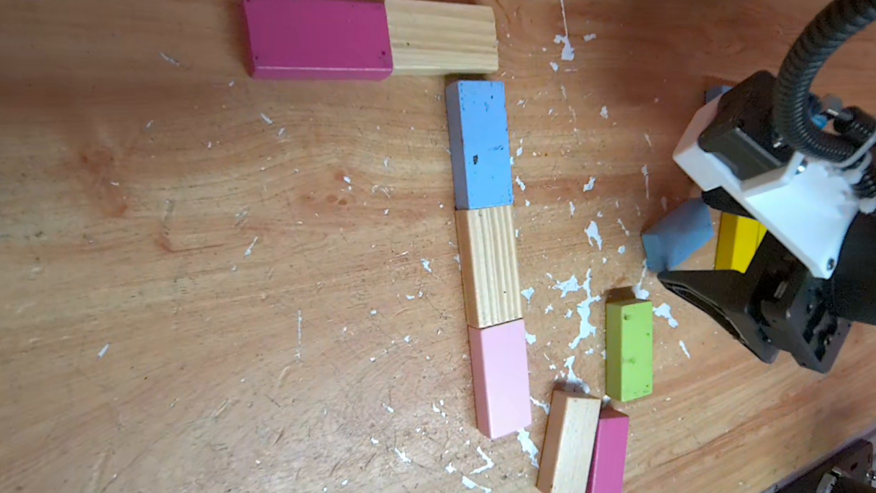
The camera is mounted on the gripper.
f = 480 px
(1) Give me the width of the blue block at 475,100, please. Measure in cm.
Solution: about 3.1 cm
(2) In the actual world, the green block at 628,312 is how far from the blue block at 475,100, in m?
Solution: about 0.160 m
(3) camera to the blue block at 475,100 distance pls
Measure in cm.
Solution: about 24.7 cm
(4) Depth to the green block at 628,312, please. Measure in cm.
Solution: about 31.4 cm
